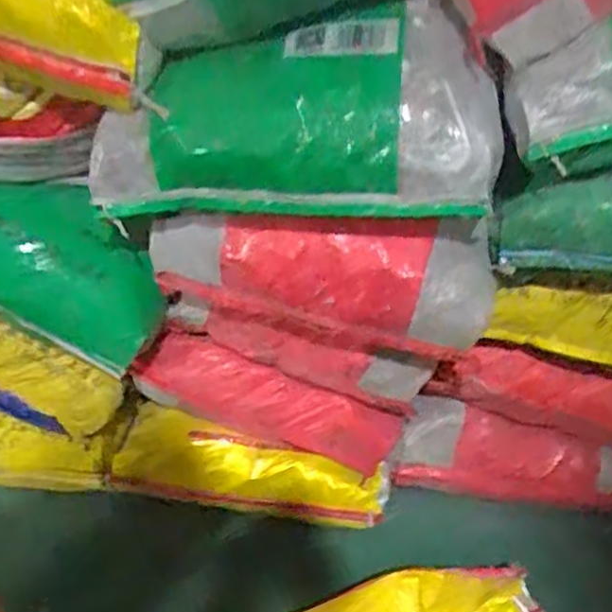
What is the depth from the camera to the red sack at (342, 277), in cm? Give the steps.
Edge pixels: (156, 279), (495, 283)
Actual size across the line of sight ≈ 34.0 cm
Apparent size = √((495 - 156)² + (283 - 279)²) = 339 px
Focal length ≈ 710 px
Depth = focal length × actual size / apparent size = 710 × 34.0 / 339 = 71.2 cm
